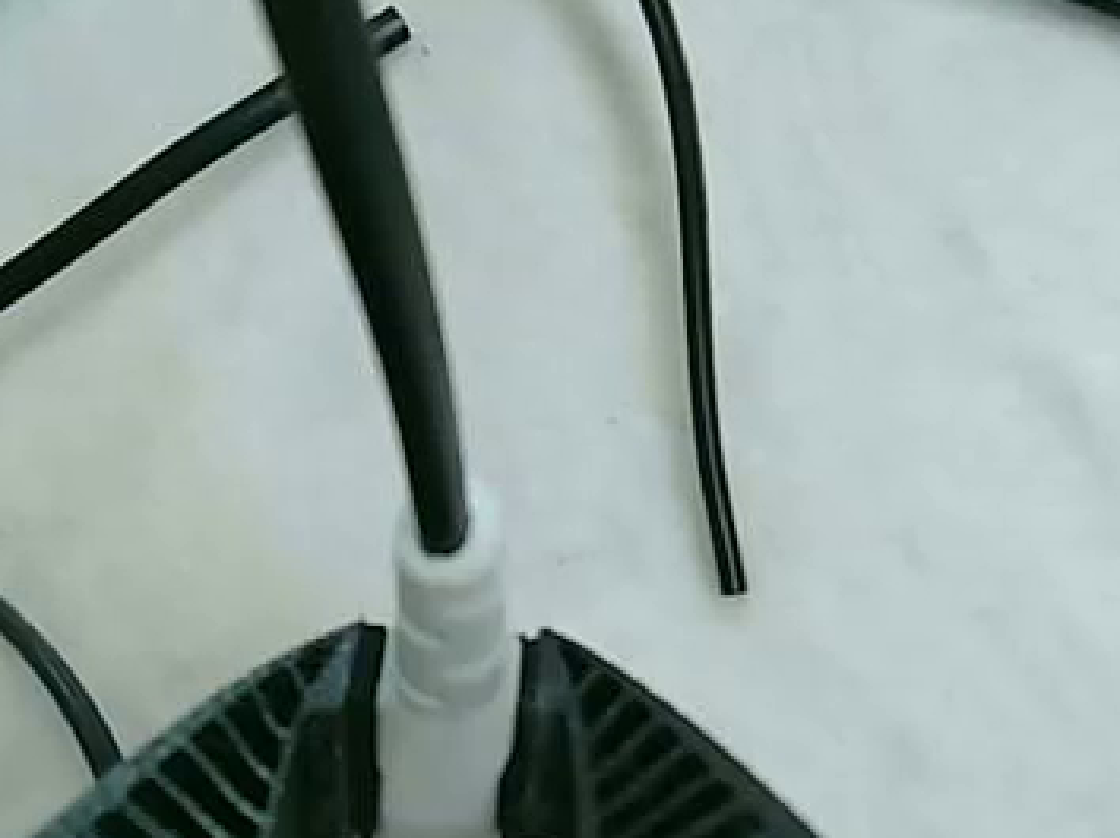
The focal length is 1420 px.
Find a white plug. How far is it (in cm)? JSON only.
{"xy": [435, 770], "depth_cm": 12.5}
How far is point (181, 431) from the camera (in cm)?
20.5
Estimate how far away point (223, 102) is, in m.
0.216
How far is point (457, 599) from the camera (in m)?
0.112
